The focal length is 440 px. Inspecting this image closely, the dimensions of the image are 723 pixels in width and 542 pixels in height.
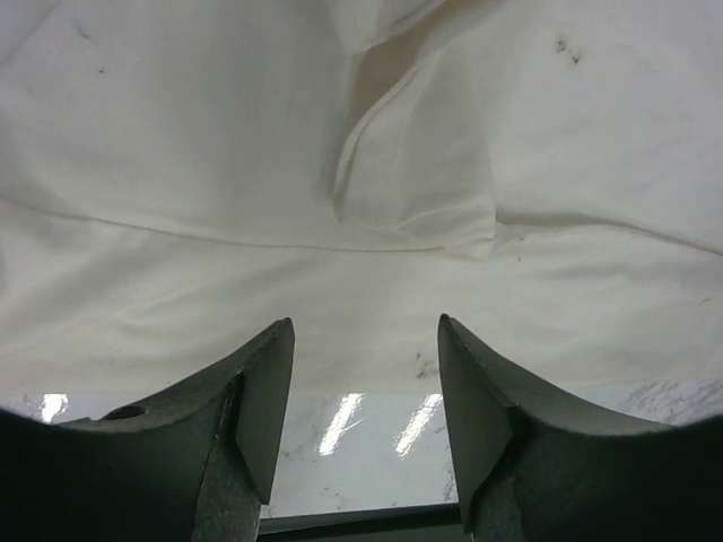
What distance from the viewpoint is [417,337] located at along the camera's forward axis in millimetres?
256

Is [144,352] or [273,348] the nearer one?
[273,348]

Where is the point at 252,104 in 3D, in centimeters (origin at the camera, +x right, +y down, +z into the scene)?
(-4.2, -6.1, 16.0)

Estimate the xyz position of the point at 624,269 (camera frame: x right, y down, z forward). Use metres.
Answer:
(0.164, -0.002, 0.280)

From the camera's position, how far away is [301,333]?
0.746 feet

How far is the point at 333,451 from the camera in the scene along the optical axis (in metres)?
0.29

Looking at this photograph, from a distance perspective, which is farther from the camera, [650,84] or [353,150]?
[650,84]

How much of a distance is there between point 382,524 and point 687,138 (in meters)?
0.36

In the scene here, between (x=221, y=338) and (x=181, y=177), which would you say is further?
(x=221, y=338)

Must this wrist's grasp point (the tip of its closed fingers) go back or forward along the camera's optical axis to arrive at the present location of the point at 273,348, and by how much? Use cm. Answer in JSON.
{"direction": "back", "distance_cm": 3.3}

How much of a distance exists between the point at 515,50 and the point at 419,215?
0.08m

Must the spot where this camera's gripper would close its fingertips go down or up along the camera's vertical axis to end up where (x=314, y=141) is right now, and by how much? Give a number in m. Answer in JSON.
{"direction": "up", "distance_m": 0.070}

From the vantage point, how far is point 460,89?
181 mm

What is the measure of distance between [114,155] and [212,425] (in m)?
0.12

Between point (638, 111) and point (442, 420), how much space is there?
224mm

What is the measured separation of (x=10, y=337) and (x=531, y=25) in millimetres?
247

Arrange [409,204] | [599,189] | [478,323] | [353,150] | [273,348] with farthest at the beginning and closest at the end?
[478,323] > [599,189] > [409,204] > [353,150] > [273,348]

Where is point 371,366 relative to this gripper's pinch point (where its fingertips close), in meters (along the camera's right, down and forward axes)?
(0.004, 0.036, 0.109)

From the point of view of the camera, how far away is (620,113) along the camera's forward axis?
0.21 metres

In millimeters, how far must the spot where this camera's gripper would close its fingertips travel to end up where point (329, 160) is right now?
73

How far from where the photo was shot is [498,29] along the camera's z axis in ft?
0.56

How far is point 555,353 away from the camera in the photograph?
1.018 feet

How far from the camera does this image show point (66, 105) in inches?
5.62

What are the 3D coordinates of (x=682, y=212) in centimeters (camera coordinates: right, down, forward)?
(19.4, -3.7, 26.9)

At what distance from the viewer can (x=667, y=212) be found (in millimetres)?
265

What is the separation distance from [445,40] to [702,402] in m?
0.47

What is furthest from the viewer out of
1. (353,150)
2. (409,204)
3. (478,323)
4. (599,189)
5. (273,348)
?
(478,323)
